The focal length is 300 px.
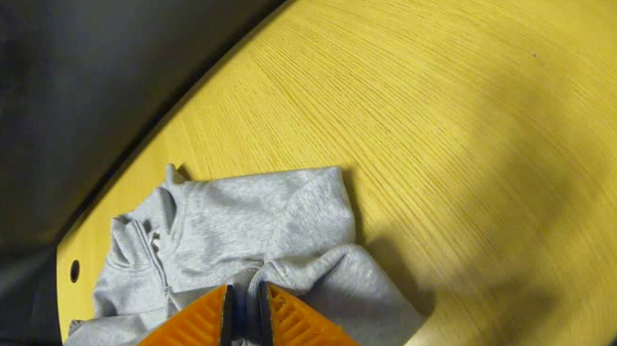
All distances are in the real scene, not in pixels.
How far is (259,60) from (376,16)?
0.506ft

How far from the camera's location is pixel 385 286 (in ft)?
0.460

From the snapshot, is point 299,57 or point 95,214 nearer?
point 299,57

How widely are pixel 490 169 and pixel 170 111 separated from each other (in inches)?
16.23

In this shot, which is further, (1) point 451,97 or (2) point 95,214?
(2) point 95,214

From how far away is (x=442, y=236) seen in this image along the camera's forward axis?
178 millimetres

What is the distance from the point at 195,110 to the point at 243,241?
0.236 meters

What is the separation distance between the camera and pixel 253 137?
0.294 meters

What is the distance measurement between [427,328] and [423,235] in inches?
2.80

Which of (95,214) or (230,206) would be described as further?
(95,214)

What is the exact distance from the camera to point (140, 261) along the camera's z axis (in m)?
0.265

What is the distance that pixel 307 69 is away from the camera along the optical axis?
11.52 inches

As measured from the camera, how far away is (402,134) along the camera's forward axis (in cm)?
21.9

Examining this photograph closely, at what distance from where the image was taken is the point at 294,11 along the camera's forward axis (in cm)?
34.5

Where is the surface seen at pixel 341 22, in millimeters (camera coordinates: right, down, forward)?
(46, -189, 294)

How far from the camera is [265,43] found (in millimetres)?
345

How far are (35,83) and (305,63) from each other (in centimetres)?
32.1

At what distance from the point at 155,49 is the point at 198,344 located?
353 millimetres

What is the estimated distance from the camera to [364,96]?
9.75 inches

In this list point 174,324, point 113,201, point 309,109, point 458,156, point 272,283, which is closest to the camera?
point 174,324

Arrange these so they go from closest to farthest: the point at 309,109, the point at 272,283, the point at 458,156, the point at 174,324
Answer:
1. the point at 174,324
2. the point at 272,283
3. the point at 458,156
4. the point at 309,109

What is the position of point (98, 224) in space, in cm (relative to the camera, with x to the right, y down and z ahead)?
(-34.7, 10.4, 40.3)

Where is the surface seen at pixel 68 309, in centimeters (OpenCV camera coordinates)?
(-44.2, 31.7, 37.6)
